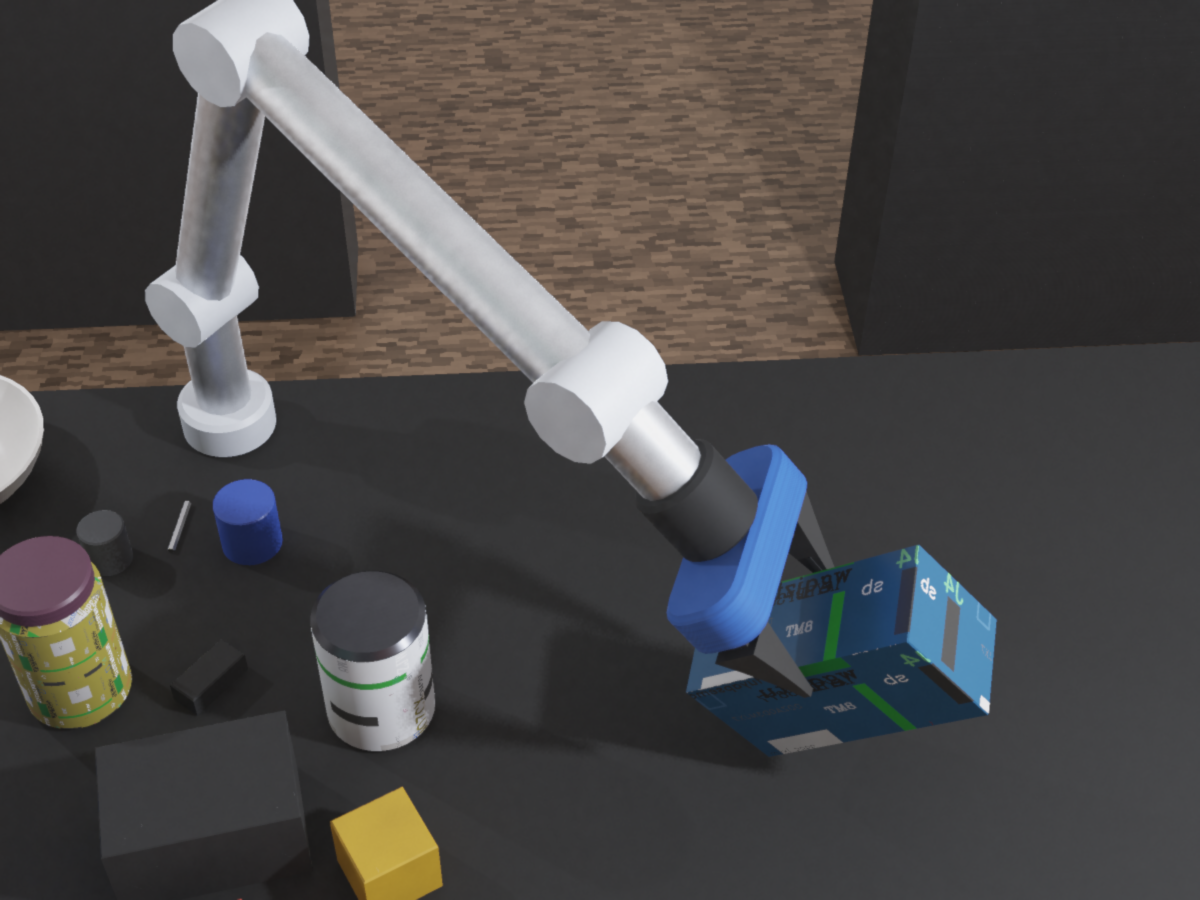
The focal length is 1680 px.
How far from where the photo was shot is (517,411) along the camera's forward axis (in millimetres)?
1359

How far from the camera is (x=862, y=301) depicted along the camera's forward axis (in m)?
2.52

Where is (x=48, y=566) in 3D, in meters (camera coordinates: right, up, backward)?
(-0.354, -0.075, -1.077)

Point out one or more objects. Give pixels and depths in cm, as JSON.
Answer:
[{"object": "can", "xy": [374, 660], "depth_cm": 105.8}, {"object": "jar", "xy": [61, 633], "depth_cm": 106.8}]

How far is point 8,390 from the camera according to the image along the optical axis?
51.84 inches

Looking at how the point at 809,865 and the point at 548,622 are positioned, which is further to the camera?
the point at 548,622

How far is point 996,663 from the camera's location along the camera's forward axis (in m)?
1.19

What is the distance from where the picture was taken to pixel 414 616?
1077 mm

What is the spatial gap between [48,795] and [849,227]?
1.75 m

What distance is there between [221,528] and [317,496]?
93mm

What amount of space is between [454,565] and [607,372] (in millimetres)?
373

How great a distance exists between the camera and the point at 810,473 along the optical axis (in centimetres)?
131.7

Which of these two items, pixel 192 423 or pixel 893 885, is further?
pixel 192 423

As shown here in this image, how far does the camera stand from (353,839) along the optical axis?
1033 mm

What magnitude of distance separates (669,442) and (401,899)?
1.132 ft

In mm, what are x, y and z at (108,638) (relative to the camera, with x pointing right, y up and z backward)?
(-325, -125, -1111)

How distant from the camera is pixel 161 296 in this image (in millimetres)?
1216

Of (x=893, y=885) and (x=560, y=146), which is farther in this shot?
(x=560, y=146)
